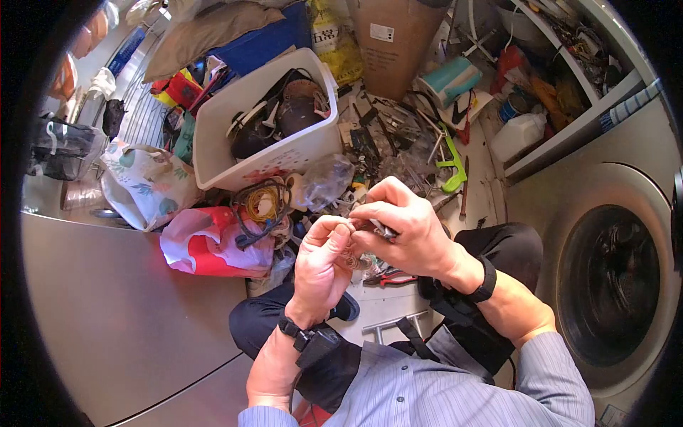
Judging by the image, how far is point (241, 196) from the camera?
2.450 ft

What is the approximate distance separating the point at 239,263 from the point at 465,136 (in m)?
0.91

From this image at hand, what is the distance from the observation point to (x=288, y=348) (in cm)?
26.0

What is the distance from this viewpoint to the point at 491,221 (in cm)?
72.5

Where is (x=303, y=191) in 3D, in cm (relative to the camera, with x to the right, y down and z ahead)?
(-16.0, -9.0, 65.1)

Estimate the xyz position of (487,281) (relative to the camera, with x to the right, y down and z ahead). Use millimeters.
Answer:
(173, 79, 243)

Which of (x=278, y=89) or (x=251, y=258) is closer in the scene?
(x=251, y=258)

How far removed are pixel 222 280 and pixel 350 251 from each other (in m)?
0.70

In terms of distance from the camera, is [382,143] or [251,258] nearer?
[251,258]

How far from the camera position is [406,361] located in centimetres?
33.1

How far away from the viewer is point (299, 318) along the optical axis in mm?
269

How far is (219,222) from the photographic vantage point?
1.576 feet

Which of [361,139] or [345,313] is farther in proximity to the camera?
[361,139]

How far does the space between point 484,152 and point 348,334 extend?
918 mm

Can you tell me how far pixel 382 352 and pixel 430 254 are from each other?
0.32m

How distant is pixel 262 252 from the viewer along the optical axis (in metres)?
0.65

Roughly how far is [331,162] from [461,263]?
1.948 feet

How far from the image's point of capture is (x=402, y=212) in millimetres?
231

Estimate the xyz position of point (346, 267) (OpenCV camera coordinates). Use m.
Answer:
(-0.013, 0.064, 0.295)

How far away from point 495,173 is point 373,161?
20.19 inches

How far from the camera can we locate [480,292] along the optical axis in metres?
0.24
